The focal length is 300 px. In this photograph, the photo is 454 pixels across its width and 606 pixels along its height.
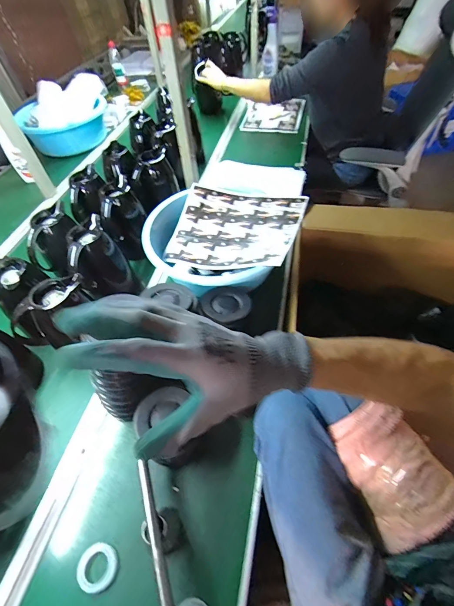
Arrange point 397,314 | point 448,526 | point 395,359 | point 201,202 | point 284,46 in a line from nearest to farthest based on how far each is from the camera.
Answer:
point 395,359 → point 448,526 → point 201,202 → point 397,314 → point 284,46

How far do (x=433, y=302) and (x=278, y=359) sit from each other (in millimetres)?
1051

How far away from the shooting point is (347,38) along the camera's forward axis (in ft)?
3.494

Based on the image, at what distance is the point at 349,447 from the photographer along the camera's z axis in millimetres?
455

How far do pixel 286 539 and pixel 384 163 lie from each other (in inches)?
52.90

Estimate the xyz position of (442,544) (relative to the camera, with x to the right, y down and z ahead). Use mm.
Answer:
(288, 324, 396)

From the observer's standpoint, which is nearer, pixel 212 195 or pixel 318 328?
pixel 212 195

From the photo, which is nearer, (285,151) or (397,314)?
(397,314)

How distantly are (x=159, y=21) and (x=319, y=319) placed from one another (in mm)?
1055

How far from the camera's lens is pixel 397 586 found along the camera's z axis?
0.390m

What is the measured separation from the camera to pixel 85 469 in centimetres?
57.8

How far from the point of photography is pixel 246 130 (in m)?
1.396

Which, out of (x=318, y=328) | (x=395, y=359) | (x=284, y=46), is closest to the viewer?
(x=395, y=359)

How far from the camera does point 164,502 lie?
1.667 ft

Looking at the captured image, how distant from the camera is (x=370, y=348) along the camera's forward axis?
1.003 feet

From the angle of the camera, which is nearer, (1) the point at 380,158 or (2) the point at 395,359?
(2) the point at 395,359

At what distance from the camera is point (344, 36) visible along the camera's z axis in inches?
41.78

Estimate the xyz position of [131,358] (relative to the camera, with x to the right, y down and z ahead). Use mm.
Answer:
(-67, 38, 206)

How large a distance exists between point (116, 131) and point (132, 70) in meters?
1.022

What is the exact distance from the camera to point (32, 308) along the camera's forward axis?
0.557 metres

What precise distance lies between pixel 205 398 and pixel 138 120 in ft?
3.735

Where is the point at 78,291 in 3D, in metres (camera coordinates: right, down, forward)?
(-0.304, -0.025, 0.606)

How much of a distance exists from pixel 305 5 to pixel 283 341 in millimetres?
1838
